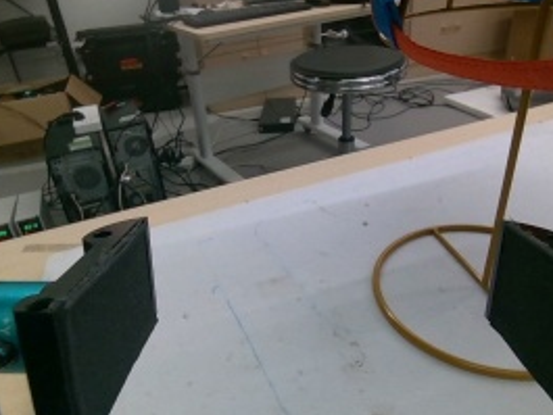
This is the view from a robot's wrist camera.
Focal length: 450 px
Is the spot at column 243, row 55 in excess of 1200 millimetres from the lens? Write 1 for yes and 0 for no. 1
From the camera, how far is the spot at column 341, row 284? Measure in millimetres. 344
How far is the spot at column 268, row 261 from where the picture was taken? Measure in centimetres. 37.5
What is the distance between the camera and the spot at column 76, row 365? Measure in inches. 2.7
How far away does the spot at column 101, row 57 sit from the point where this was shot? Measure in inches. 102.3
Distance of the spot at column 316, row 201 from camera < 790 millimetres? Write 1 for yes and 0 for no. 1
